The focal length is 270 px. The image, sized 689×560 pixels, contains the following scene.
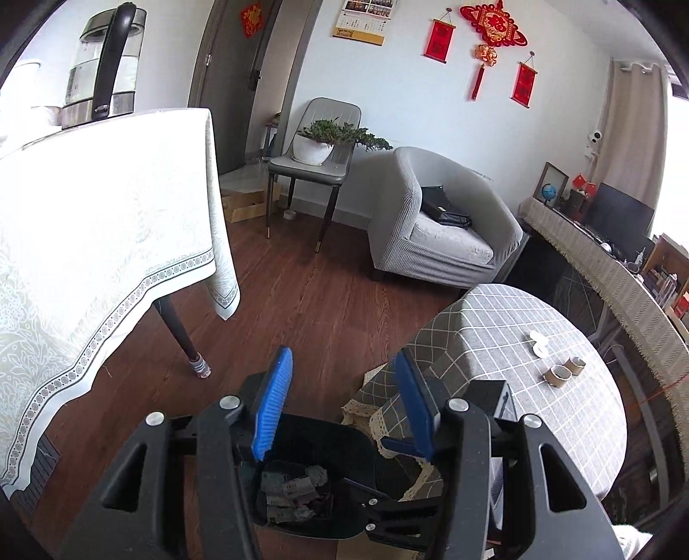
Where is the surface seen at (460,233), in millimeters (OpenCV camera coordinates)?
(599, -263, 1231)

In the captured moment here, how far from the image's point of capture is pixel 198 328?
2.776 feet

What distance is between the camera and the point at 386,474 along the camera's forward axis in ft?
1.610

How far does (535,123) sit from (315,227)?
1717mm

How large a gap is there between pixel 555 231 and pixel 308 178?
1.445 m

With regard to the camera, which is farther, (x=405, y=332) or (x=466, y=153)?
(x=466, y=153)

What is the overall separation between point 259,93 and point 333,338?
2526 mm

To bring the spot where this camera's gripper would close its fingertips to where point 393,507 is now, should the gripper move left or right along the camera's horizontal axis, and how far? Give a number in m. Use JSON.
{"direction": "right", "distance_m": 0.040}

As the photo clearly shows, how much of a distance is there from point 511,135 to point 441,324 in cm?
163.5

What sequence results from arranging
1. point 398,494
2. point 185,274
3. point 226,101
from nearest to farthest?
point 185,274
point 398,494
point 226,101

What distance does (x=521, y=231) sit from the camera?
3.584 ft

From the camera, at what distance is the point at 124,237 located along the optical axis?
0.805 ft

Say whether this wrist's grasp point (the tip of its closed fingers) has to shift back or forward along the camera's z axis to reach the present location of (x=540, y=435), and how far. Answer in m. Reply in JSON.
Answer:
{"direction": "back", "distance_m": 0.073}

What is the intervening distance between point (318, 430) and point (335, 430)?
0.114ft

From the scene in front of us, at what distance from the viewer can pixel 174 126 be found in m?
0.250

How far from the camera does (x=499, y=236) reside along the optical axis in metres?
1.172

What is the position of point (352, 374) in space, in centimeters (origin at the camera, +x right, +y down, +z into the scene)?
(3.6, 30.4, 87.1)

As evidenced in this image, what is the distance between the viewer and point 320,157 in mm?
1294

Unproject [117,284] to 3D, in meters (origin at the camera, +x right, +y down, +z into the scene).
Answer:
(-0.292, -0.001, 0.251)

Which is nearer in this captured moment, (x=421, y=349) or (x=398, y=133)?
(x=421, y=349)

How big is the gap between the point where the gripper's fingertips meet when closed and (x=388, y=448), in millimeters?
180

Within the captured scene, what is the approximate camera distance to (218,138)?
1945 mm

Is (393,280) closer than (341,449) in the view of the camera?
No

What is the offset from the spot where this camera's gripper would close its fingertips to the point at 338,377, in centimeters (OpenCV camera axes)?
(-1.4, 27.2, 71.5)

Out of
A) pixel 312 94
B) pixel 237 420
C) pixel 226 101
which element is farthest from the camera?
pixel 226 101

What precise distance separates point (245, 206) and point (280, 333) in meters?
1.097

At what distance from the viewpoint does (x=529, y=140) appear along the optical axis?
49.25 inches
